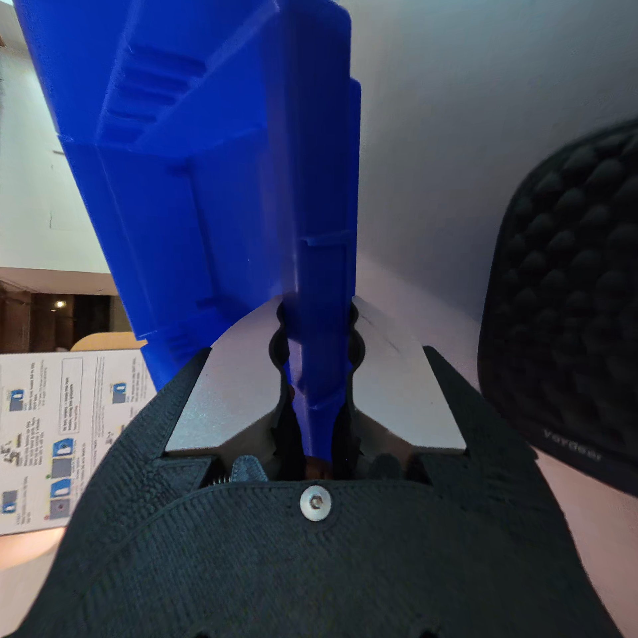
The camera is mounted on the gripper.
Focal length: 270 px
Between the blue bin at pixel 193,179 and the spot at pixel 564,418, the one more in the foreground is the spot at pixel 564,418.
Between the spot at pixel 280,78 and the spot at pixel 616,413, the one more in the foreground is the spot at pixel 280,78.
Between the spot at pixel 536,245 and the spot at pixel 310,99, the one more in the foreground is the spot at pixel 310,99.
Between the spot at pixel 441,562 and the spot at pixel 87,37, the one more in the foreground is the spot at pixel 441,562.
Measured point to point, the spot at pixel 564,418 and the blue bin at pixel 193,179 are 36.7 cm apart.
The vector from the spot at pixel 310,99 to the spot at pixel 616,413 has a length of 19.2 cm.
